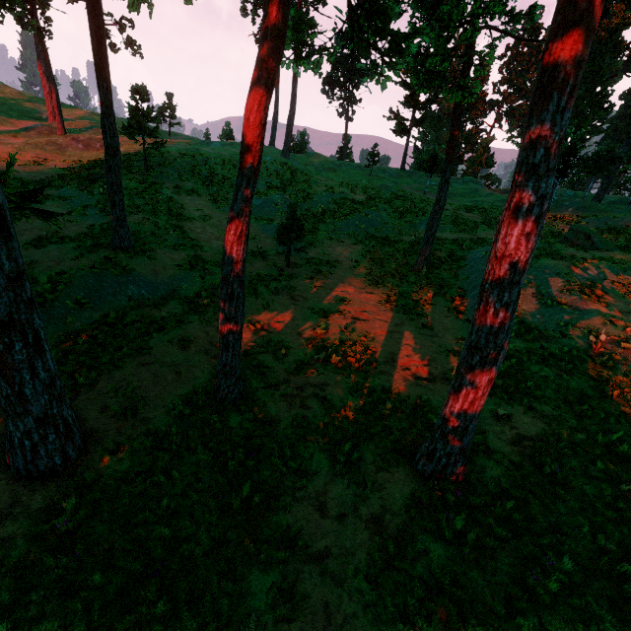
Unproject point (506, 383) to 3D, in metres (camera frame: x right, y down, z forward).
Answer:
(6.25, 2.21, 10.33)

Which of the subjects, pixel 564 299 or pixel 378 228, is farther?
pixel 378 228

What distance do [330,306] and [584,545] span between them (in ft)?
36.3

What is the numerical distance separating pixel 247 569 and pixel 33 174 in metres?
31.6

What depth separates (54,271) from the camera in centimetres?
1191

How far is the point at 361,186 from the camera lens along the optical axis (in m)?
35.9

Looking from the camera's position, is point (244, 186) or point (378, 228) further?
point (378, 228)

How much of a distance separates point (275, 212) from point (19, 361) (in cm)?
2134

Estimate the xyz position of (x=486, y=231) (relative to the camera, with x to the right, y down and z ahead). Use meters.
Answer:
(14.72, -7.25, 27.14)

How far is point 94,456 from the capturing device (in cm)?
704

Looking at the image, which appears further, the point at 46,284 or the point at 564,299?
the point at 564,299

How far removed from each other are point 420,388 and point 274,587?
22.8 ft

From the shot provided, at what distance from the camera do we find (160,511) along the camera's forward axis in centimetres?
615

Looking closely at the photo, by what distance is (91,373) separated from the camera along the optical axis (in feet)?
28.7

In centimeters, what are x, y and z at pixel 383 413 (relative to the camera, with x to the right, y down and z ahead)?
(197, 287, 922)

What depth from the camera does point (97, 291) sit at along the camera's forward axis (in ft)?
39.0

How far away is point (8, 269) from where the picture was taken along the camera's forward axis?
16.3 feet

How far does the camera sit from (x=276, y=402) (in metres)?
9.25

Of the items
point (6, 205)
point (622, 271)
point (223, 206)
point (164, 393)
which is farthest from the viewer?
point (223, 206)

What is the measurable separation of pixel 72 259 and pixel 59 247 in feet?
5.38

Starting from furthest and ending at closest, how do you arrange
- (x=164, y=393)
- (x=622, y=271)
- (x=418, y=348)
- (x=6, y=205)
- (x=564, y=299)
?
(x=622, y=271), (x=564, y=299), (x=418, y=348), (x=164, y=393), (x=6, y=205)

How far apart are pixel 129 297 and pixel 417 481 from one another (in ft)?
38.6

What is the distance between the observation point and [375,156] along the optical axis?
127 feet
